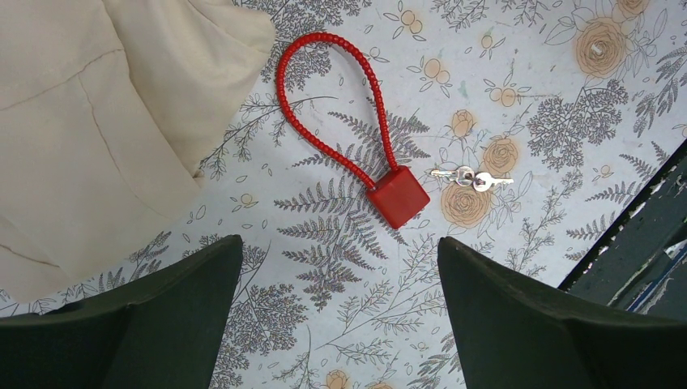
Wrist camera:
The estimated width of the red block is 0.033 meters.
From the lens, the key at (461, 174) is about 0.254 meters away.
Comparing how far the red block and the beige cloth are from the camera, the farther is the red block.
